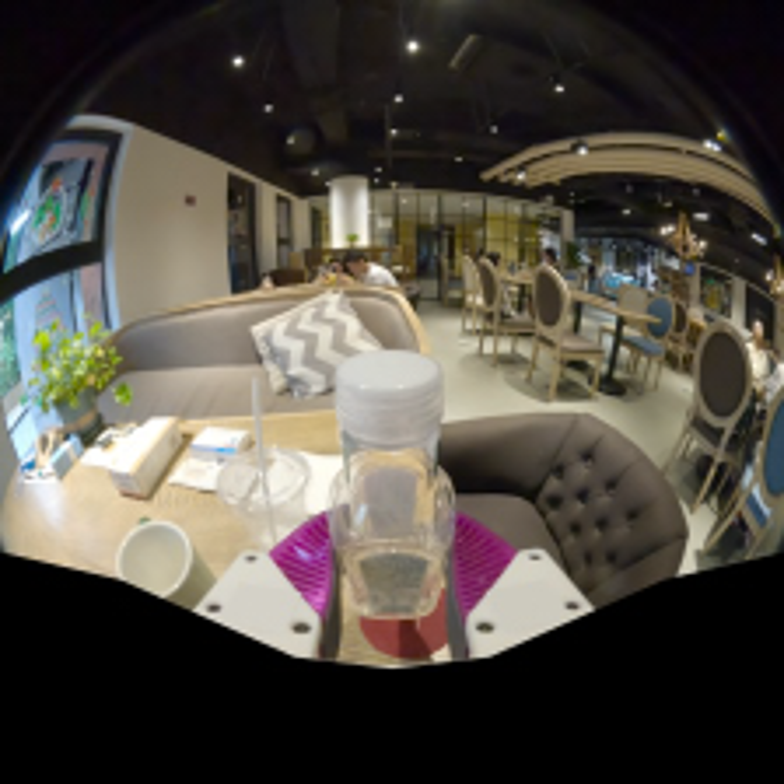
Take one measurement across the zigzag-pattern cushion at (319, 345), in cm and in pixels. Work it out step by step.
Physical span: about 36.3 cm
Opposite edges: (284, 373), (356, 318)
Span in pixels = sqrt((356 - 284)^2 + (373 - 318)^2) = 91 px
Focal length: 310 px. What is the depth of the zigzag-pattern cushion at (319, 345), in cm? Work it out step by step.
Distance from the camera = focal length * physical span / span in pixels = 310 * 36.3 / 91 = 123.7 cm
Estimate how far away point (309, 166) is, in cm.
394.0
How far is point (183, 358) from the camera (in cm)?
128.9
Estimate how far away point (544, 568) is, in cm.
8.4
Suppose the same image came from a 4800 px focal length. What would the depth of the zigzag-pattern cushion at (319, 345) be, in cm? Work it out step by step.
Distance from the camera = focal length * physical span / span in pixels = 4800 * 36.3 / 91 = 1914.7 cm
